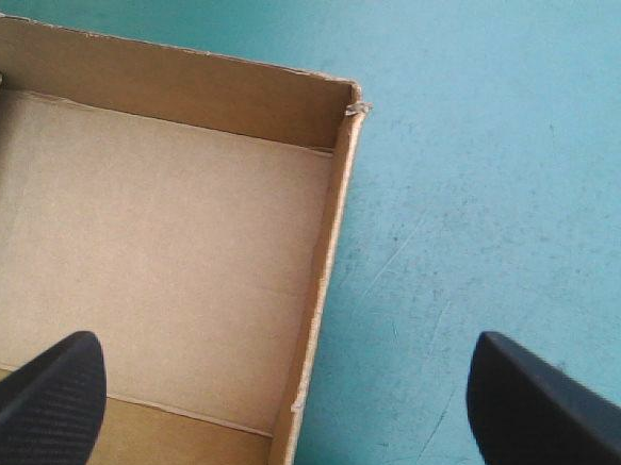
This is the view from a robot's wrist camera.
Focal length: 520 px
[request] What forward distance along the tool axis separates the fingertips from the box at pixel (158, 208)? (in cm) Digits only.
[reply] 21.5
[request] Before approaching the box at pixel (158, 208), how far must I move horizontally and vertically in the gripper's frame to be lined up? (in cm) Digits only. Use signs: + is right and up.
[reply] (-7.9, -3.2)
